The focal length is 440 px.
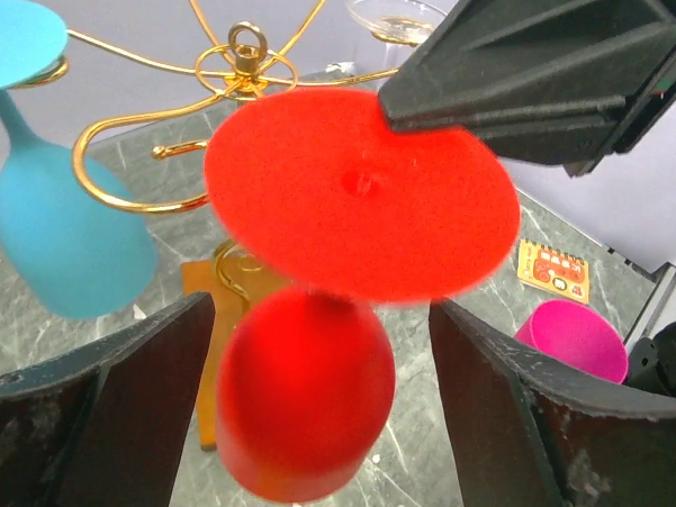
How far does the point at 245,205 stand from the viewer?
0.09 metres

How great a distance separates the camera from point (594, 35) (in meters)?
0.13

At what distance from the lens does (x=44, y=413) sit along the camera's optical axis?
65 millimetres

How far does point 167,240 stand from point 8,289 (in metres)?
0.17

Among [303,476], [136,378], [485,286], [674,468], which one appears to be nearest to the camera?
[674,468]

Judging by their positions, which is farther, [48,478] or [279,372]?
[279,372]

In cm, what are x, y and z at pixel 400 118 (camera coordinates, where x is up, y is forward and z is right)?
(3.7, 11.9, 1.7)

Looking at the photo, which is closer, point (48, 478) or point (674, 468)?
point (674, 468)

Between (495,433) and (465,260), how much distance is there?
0.124 feet

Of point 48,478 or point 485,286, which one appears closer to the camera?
point 48,478

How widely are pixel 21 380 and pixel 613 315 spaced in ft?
2.28

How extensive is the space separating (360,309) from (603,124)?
0.328ft

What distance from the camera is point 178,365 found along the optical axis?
0.12 m

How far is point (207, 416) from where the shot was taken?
1.343ft

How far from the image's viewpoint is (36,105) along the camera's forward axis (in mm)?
573

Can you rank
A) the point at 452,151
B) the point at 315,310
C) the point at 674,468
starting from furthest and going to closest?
the point at 315,310 > the point at 452,151 > the point at 674,468

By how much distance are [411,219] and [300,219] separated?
0.99 inches

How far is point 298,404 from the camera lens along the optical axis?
15.3 cm

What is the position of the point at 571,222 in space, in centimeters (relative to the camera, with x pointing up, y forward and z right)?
(5.6, 77.6, 41.5)

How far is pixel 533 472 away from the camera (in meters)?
0.08

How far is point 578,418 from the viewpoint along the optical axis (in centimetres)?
6.3

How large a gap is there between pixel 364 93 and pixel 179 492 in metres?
0.39

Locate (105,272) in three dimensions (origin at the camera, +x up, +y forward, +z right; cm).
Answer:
(-1.2, 26.8, -14.2)
